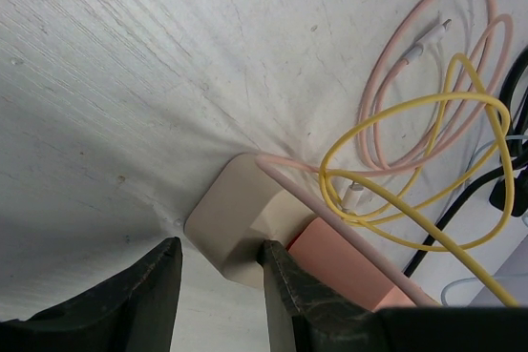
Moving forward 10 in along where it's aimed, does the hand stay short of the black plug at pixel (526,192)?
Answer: no
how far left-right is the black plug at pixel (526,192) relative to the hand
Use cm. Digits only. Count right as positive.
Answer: 31
